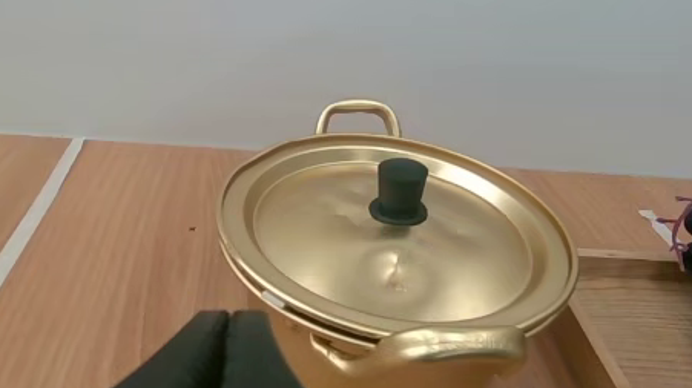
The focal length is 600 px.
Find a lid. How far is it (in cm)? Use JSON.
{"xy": [372, 250], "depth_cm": 26.2}
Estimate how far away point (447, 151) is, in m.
0.35
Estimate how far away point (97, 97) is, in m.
0.47
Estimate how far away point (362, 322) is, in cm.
22.0
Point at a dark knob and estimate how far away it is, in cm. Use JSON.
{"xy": [396, 206], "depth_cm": 27.6}
